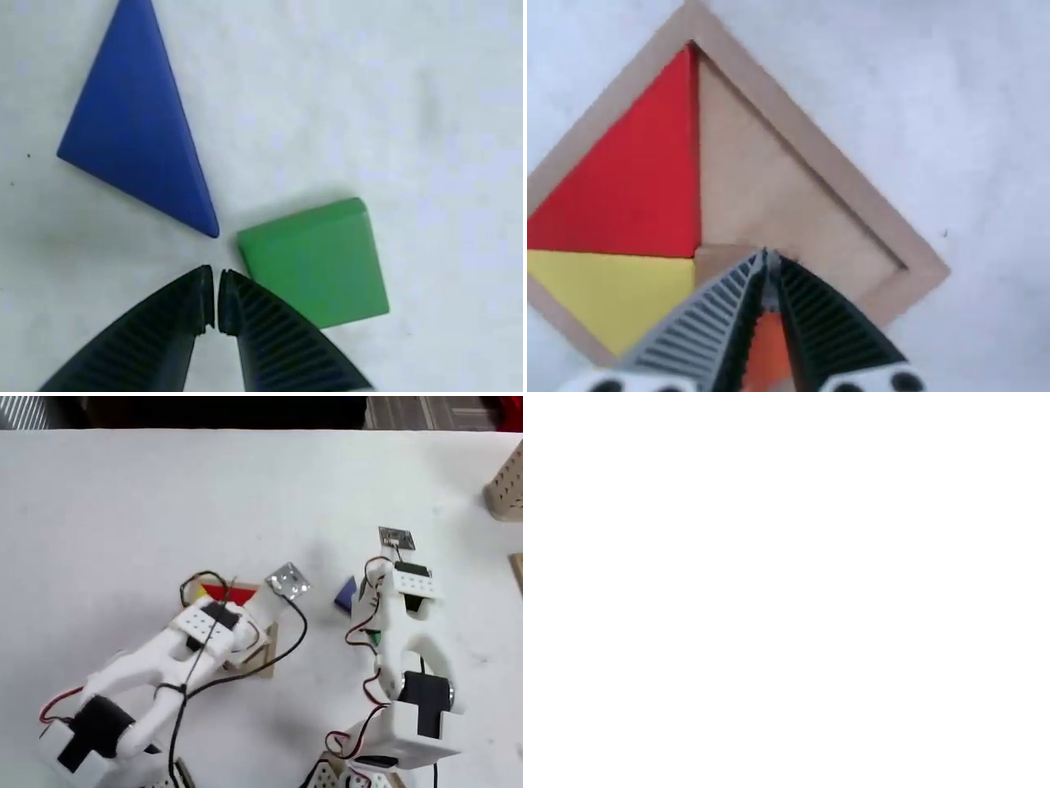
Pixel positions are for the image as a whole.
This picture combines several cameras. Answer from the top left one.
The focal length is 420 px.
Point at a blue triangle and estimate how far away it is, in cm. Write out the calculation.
Position in the image: (136, 131)
Opposite edges: (57, 152), (184, 113)
Size in the image = sqrt((184 - 57)^2 + (152 - 113)^2) = 133 px
True size ≈ 3.4 cm
Distance from the camera = focal length * true size / size in the image = 420 * 3.4 / 133 = 10.7 cm
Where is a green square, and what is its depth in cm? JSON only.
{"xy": [316, 264], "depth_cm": 11.6}
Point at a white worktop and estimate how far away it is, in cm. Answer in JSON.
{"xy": [411, 84], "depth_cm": 10.4}
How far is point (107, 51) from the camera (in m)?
0.098
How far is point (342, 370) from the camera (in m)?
0.088
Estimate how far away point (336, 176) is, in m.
0.114
